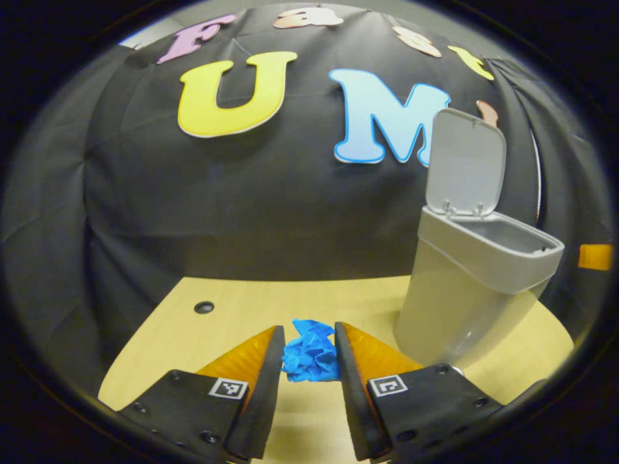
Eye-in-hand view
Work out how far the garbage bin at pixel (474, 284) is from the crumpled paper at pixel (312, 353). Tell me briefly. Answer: About 22.6 cm apart.
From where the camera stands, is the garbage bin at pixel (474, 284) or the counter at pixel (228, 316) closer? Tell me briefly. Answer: Going with the garbage bin.
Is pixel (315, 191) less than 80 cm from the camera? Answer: Yep
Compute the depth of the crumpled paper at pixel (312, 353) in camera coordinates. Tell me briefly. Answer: It's roughly 11.2 cm from the lens.
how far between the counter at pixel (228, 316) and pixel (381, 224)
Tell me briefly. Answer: Around 50.9 cm.
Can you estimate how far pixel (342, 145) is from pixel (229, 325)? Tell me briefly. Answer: About 58.2 cm.
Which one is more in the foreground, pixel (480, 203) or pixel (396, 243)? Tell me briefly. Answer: Pixel (480, 203) is in front.
